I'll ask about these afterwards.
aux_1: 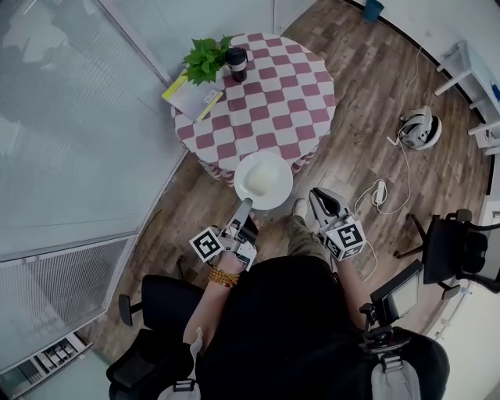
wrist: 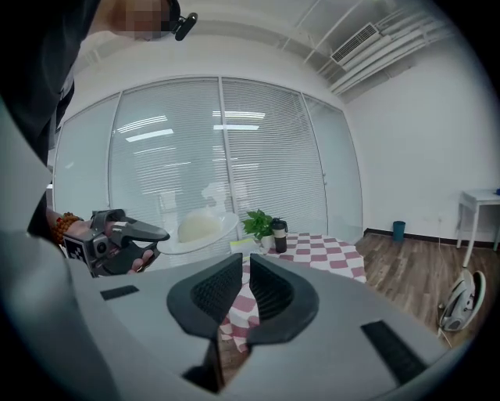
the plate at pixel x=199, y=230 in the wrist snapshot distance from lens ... 0.18 m
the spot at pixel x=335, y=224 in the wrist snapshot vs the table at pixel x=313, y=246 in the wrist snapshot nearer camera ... the table at pixel x=313, y=246 in the wrist snapshot
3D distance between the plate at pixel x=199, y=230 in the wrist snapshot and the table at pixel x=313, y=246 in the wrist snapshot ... 0.73 m
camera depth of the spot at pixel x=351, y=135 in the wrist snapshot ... 1.59 m
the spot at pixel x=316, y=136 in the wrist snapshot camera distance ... 1.29 m
